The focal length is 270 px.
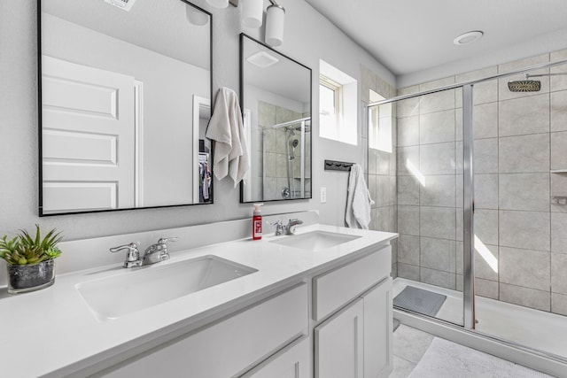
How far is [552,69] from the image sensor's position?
2.17 metres

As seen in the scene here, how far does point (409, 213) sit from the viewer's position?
8.29ft

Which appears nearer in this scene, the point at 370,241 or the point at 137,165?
the point at 137,165

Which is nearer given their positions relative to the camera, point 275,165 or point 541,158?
point 275,165

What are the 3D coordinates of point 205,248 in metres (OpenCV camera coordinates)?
(-0.34, 0.26, 1.17)

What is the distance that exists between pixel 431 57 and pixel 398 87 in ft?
1.59

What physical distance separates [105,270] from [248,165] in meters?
0.74

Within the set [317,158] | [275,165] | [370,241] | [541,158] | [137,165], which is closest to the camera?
[137,165]

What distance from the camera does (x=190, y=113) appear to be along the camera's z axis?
3.88 ft

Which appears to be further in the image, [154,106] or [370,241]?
[370,241]

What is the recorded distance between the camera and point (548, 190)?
2213mm

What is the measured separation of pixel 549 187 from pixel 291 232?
89.7 inches

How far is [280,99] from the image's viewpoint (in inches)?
64.1

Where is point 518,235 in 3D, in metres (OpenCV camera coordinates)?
(2.07, 0.40, 2.36)

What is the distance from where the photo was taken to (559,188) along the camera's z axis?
2.16 metres

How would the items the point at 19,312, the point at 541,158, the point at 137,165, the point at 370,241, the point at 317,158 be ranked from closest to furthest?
the point at 19,312, the point at 137,165, the point at 370,241, the point at 317,158, the point at 541,158

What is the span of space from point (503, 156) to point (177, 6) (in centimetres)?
277

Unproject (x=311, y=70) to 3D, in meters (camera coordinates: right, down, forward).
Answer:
(0.19, -0.82, 1.84)

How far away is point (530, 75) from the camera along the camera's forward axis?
84.1 inches

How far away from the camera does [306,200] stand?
1.83 metres

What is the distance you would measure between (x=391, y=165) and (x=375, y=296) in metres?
1.57

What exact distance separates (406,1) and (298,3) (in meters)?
0.75

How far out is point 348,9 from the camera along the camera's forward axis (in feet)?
6.27
